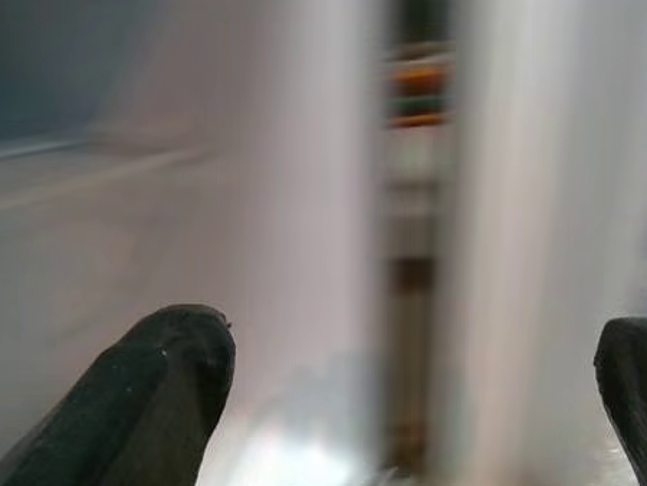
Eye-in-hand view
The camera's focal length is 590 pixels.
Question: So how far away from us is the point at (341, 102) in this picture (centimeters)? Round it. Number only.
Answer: 31

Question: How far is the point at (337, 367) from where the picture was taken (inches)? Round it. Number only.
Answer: 14

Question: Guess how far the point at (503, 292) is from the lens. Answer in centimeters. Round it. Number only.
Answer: 29

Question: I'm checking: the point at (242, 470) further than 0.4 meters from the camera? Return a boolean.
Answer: false

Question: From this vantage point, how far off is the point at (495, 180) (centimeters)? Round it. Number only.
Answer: 28

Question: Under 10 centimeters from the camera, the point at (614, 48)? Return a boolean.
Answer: false

